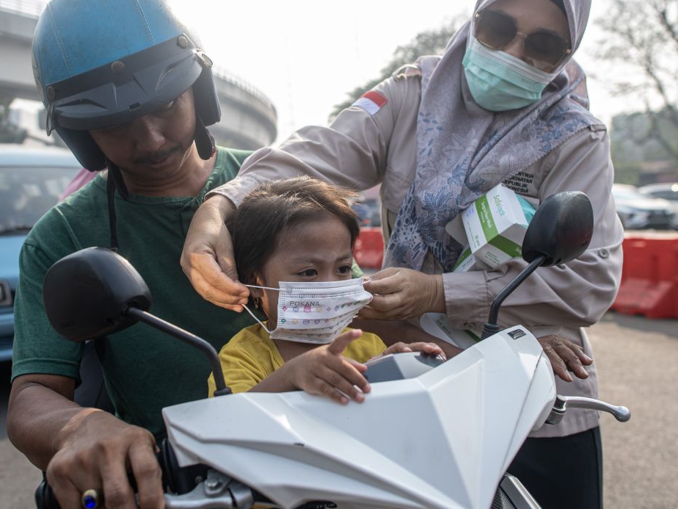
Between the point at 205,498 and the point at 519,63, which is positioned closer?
the point at 205,498

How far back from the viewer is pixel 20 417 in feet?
4.65

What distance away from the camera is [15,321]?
5.29ft

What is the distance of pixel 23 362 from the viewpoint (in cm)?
152

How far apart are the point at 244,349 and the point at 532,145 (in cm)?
101

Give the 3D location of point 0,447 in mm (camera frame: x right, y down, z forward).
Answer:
(-2484, 1415, 4469)

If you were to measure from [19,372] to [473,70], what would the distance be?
159 cm

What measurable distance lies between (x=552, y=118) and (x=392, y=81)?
21.9 inches

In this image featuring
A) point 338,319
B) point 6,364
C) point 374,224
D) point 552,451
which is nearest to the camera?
point 338,319

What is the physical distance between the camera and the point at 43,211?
5.55 metres

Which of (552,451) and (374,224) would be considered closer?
(552,451)

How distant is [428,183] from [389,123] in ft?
1.05

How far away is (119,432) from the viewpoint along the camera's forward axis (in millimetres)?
1105

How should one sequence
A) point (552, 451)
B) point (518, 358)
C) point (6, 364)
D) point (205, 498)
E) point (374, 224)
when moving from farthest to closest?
point (374, 224), point (6, 364), point (552, 451), point (518, 358), point (205, 498)

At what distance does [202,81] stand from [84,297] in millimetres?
1056

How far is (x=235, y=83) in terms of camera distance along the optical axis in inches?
1016

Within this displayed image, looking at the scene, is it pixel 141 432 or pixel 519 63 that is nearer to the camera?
pixel 141 432

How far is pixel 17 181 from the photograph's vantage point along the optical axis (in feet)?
18.9

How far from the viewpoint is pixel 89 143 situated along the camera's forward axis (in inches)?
71.6

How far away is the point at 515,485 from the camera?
4.46 feet

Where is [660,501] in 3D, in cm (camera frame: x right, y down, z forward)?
(173, 133, 340)

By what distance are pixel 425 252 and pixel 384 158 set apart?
0.40 m

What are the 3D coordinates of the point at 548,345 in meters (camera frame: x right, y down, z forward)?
(0.50, 0.22, 1.50)
